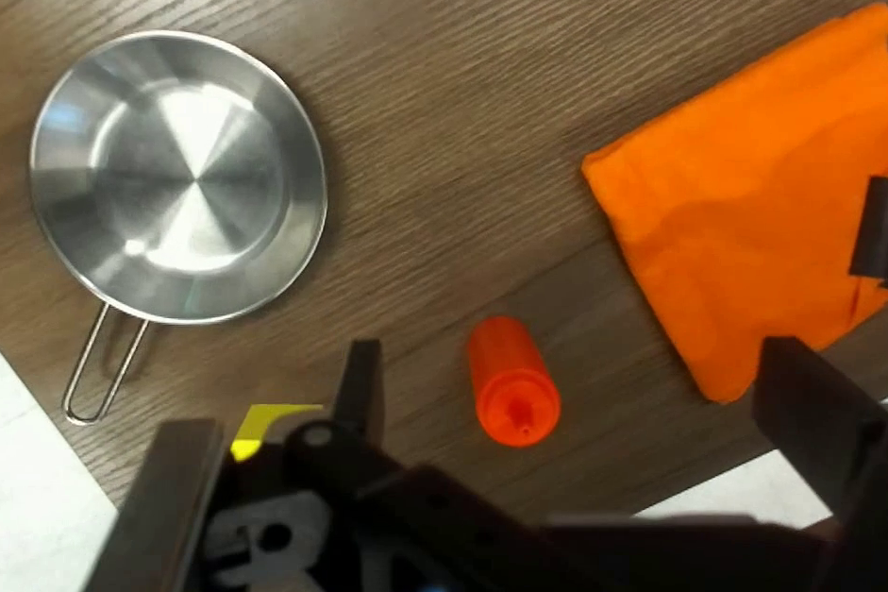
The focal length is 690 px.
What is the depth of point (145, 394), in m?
0.378
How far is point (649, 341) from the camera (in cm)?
38.0
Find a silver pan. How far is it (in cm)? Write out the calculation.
Pixel: (179, 178)
Edges: (47, 235), (327, 193)
Span in pixels = sqrt((327 - 47)^2 + (235 - 193)^2) = 283 px
Physical span: about 13.5 cm
Depth = focal length * physical span / span in pixels = 690 * 13.5 / 283 = 32.9 cm
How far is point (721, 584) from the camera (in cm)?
8.1
